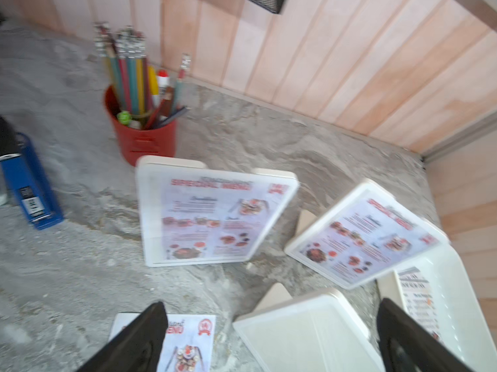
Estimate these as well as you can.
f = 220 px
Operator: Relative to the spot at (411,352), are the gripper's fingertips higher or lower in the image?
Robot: higher
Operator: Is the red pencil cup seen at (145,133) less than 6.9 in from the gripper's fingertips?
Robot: no
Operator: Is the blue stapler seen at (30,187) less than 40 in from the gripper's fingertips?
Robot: yes
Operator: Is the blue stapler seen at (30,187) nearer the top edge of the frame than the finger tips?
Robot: yes
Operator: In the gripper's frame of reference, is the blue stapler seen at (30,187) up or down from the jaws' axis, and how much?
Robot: down: 1.8 in
